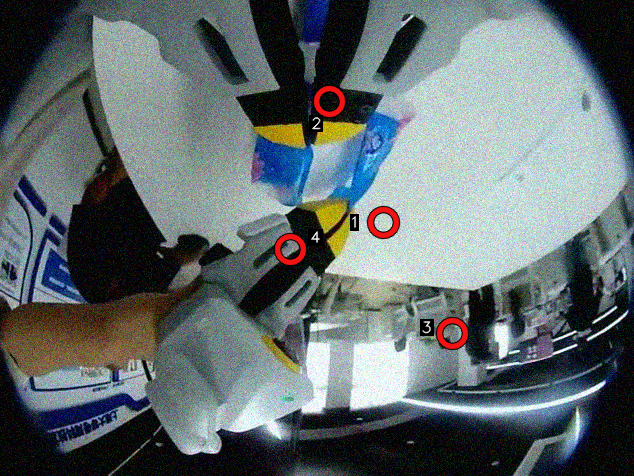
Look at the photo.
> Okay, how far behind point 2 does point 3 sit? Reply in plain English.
Roughly 201 centimetres.
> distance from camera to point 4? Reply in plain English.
The depth is 14 centimetres.
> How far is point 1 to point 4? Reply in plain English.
Just about 24 centimetres.
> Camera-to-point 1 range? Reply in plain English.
Looks like 33 centimetres.
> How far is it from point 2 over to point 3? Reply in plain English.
304 centimetres
